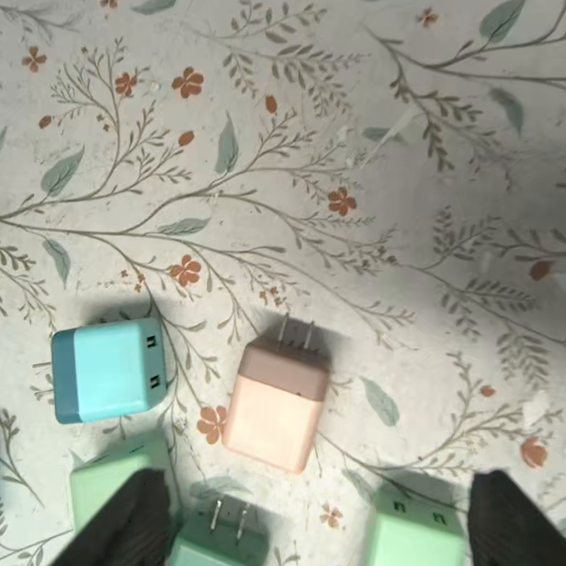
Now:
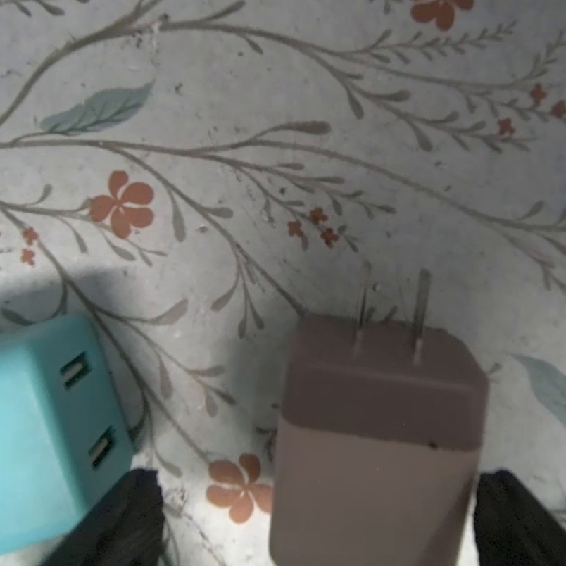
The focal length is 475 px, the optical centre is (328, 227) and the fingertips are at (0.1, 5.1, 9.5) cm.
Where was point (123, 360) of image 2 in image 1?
[170, 345]
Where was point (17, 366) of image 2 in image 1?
[132, 330]
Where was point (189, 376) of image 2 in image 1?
[200, 359]
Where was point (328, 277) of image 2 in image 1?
[274, 320]
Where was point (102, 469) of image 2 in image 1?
[154, 391]
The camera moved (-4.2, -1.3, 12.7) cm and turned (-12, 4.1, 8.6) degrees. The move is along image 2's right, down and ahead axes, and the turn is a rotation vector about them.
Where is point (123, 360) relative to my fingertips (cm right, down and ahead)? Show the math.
Same point in image 1: (170, 345)
Lens distortion: small
Without the rotation = (170, 345) rotated by (12, -4.1, -8.6) degrees = (150, 270)
Disparity in y = 270 − 360 = -90 px
Pixels from centre = 270 − 227 = 43 px
Depth = (focal length × move down − pixels from centre × move ahead) ÷ disparity = (475 × (-1.3) − 43 × 12.7) ÷ (-90) = (-617.5 − 546.1) ÷ (-90) = -1163.6 ÷ (-90) = 12.9 cm
Right of the camera ≈ -5.6 cm
Down from the camera ≈ 3.4 cm
From the fingertips = (right, down, depth) − fingertips = (-5.6, 3.4, 12.9) − (0.1, 5.1, 9.5) = (-5.7, -1.7, 3.4) cm
Between the fingers? no
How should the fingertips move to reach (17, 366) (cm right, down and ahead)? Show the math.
Same point in image 1: (132, 330)
Lens distortion: small
Without the rotation = (132, 330) rotated by (12, -4.1, -8.6) degrees = (108, 261)
Disparity in y = 261 − 366 = -105 px
Pixels from centre = 261 − 227 = 34 px
Depth = (focal length × move down − pixels from centre × move ahead) ÷ disparity = (475 × (-1.3) − 34 × 12.7) ÷ (-105) = (-617.5 − 431.8) ÷ (-105) = -1049.3 ÷ (-105) = 10.0 cm
Right of the camera ≈ -6.5 cm
Down from the camera ≈ 2.7 cm
From the fingertips = (right, down, depth) − fingertips = (-6.5, 2.7, 10.0) − (0.1, 5.1, 9.5) = (-6.6, -2.4, 0.5) cm
Between the fingers? no
